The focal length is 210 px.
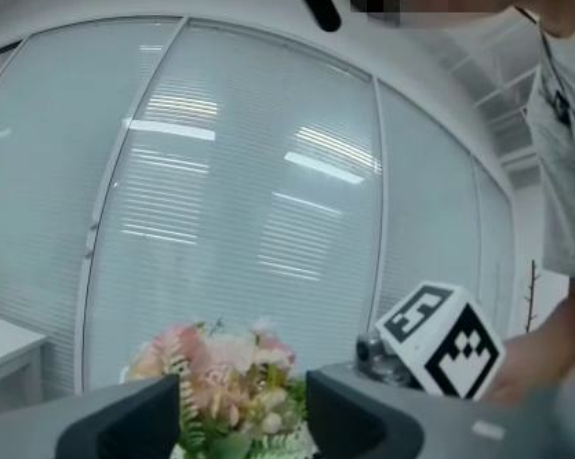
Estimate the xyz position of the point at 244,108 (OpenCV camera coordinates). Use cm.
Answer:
(-16.2, -54.0, 87.3)

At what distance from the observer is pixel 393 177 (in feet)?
3.64

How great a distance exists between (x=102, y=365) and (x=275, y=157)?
105.8 cm

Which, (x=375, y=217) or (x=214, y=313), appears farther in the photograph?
(x=375, y=217)

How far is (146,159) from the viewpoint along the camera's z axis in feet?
2.19

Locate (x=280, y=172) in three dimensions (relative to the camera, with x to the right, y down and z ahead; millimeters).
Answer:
(-24, -229, 860)

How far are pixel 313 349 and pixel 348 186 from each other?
71.9cm

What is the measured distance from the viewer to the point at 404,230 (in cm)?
106.7

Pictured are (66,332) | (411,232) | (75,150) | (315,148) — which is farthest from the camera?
(411,232)

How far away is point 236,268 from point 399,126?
1.28 metres

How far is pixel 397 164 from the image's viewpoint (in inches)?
45.12

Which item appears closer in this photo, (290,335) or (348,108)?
(290,335)

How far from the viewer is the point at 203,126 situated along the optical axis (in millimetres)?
783

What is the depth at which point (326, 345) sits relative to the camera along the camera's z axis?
2.581 ft

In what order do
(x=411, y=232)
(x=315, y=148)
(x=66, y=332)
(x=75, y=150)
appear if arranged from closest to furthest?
(x=66, y=332), (x=75, y=150), (x=315, y=148), (x=411, y=232)

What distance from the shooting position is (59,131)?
1.706ft

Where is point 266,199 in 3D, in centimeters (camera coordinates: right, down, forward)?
(-7.7, -11.8, 81.2)

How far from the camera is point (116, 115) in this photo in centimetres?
63.8

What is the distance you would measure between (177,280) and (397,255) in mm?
1006

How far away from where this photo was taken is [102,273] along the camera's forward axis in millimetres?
518

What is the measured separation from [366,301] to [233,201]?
70.3cm

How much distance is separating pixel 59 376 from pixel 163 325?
49.6cm

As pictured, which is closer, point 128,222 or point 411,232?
point 128,222
